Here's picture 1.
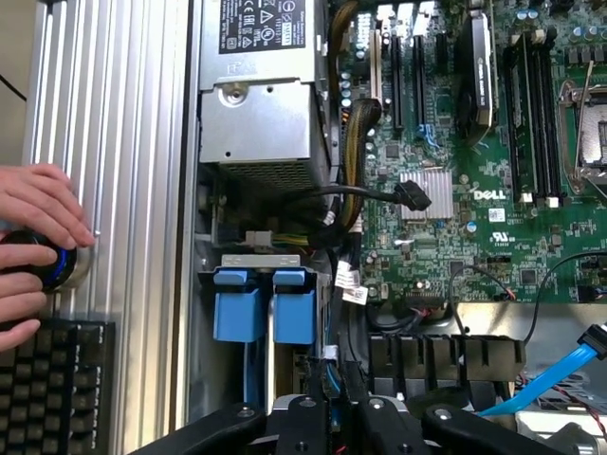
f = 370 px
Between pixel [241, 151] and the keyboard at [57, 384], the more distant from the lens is the keyboard at [57, 384].
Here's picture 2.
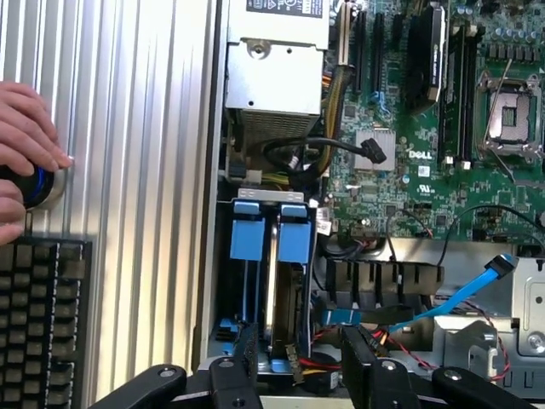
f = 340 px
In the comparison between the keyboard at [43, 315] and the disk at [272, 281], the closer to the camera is the disk.
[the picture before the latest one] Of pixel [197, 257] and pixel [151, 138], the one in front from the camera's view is pixel [197, 257].
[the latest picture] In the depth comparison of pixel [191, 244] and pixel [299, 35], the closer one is pixel [299, 35].
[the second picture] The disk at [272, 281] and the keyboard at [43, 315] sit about 0.26 meters from each other.
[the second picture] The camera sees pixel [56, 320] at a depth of 0.34 meters.
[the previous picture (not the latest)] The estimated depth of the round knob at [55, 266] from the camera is 0.36 meters.
